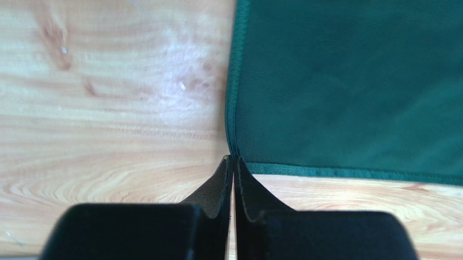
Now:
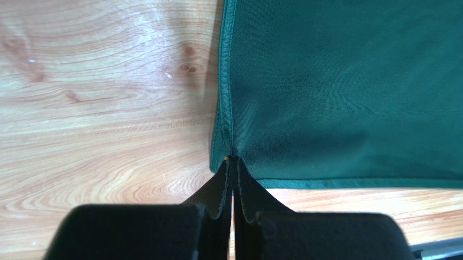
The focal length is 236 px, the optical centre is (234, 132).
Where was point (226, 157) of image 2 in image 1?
on the gripper
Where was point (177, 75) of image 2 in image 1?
[190, 87]
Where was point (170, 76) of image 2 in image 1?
[183, 87]
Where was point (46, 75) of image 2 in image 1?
[72, 66]
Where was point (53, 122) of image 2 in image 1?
[65, 111]
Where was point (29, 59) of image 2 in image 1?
[62, 49]
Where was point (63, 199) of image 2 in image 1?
[52, 190]
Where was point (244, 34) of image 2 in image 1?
[259, 61]
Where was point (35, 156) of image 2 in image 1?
[39, 140]
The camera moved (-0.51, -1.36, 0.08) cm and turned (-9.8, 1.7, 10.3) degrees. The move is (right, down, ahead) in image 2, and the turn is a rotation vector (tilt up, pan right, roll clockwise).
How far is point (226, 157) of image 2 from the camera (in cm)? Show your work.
In image 1: it moves with the camera, so can't triangulate
Estimated depth ≈ 13.9 cm
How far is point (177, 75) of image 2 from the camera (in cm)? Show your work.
In image 1: (190, 87)
Lens distortion: small
Without the rotation = (190, 87) rotated by (9.8, -1.7, -10.3) degrees = (169, 53)
Disparity in y = 53 − 75 = -22 px
Pixels from centre = 53 − 132 = -79 px
Depth = (focal length × move down − pixels from centre × move ahead) / disparity = (236 × (-1.36) − (-79) × 0.08) / (-22) = (-320.96 − (-6.32)) / (-22) = -314.64 / (-22) = 14.3 cm
